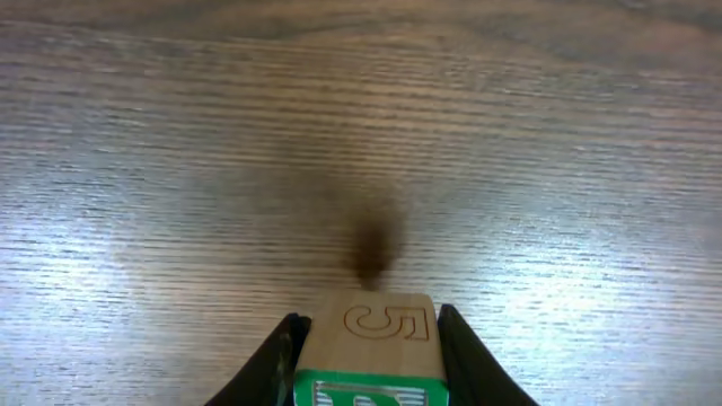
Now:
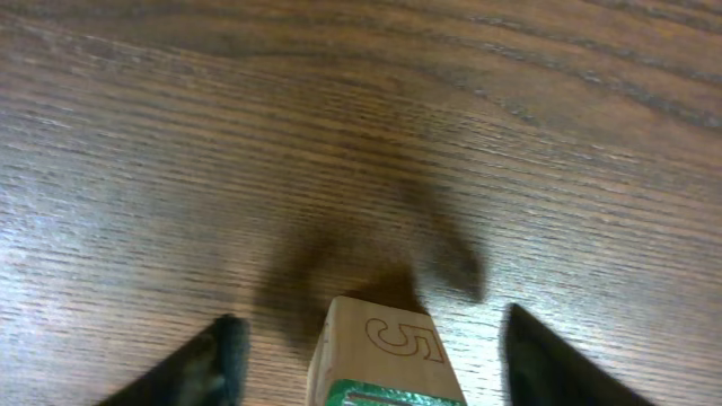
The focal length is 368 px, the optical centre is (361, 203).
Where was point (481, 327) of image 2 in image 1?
[539, 265]
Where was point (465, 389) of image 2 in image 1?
[528, 325]
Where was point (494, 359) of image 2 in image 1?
[553, 294]
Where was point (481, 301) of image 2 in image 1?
[537, 240]
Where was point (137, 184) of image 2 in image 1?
[211, 169]
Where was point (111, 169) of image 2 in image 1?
[187, 159]
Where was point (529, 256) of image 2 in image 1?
[581, 192]
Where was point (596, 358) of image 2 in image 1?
[655, 283]
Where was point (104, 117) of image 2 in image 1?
[175, 112]
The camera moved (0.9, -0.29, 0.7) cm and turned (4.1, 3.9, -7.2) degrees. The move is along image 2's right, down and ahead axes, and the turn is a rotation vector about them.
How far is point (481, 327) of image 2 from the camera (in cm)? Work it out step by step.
Same point in image 1: (539, 265)
Lens distortion: small
Corrected for the turn = (539, 265) rotated by (-4.1, -3.9, 7.2) degrees = (501, 310)
Shift in x = 501 − 481 = 20 px
Pixels from centre = 501 − 361 = 140 px
Depth = (focal length × move right − pixels from centre × move ahead) / shift = (368 × 0.9 − 140 × 0.7) / 20 = (331.2 − 98) / 20 = 233.2 / 20 = 11.7 cm
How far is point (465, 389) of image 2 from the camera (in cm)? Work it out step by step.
Same point in image 1: (528, 325)
Lens distortion: small
Corrected for the turn = (528, 325) rotated by (-4.1, -3.9, 7.2) degrees = (485, 370)
Shift in x = 485 − 465 = 20 px
Pixels from centre = 485 − 361 = 124 px
Depth = (focal length × move right − pixels from centre × move ahead) / shift = (368 × 0.9 − 124 × 0.7) / 20 = (331.2 − 86.8) / 20 = 244.4 / 20 = 12.2 cm
